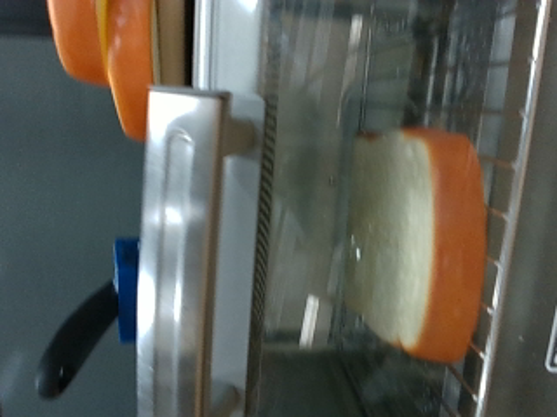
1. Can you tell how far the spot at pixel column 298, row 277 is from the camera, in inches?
Its depth is about 16.3 in.
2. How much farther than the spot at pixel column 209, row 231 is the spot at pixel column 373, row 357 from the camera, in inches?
Something like 10.5 in.
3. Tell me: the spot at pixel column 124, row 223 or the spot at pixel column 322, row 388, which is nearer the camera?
That would be the spot at pixel column 322, row 388.
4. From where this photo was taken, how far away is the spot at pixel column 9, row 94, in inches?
20.5 in from the camera.
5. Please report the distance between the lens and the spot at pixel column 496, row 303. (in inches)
That's 7.9 in.
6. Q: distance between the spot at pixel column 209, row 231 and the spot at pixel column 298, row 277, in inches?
Around 10.8 in.
